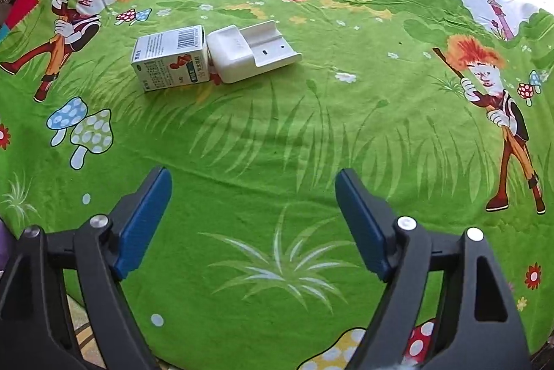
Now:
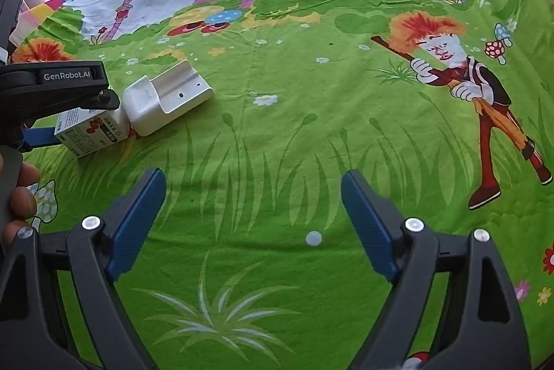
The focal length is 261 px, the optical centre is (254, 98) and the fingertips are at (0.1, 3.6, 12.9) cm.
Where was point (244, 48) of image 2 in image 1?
[325, 24]
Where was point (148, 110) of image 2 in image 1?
[241, 59]
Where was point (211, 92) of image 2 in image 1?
[299, 57]
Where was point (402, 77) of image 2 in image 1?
[453, 90]
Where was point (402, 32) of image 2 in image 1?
[457, 51]
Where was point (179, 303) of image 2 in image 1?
[251, 250]
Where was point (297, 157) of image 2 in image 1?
[371, 133]
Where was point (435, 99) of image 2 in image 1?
[475, 116]
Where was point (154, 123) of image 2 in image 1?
[243, 73]
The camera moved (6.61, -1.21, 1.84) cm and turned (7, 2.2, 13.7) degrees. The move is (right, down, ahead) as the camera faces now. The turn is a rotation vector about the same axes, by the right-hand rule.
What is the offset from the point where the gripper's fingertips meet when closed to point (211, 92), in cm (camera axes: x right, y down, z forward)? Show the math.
In image 1: (299, 57)
Lens distortion: small
Without the rotation = (299, 57) rotated by (-7, -2.2, -13.7) degrees = (281, 81)
Parallax in x = 281 - 211 = 70 px
Pixels from centre = 281 - 254 = 27 px
Depth = (focal length * move right - pixels from centre * move ahead) / parallax = (261 * 6.61 - 27 * 1.84) / 70 = (1725.21 - 49.68) / 70 = 1675.53 / 70 = 23.9 cm
Right of the camera = (x - centre x) * depth / focal length = (211 - 254) * 23.9 / 261 = -3.9 cm
Down from the camera = (y - centre y) * depth / focal length = (92 - 98) * 23.9 / 261 = -0.5 cm
Offset = (right, down, depth) - fingertips = (-3.9, -0.5, 23.9) - (0.1, 3.6, 12.9) = (-4.0, -4.1, 11.0) cm
Between the fingers? no
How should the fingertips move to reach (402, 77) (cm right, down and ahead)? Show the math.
In image 1: (453, 90)
Lens distortion: too large to triangulate
Depth by eye ~ 21.9 cm
Right of the camera ~ 14.2 cm
Down from the camera ~ -2.0 cm
Offset = (right, down, depth) - fingertips = (14.2, -2.0, 21.9) - (0.1, 3.6, 12.9) = (14.1, -5.6, 9.0) cm
Between the fingers? no
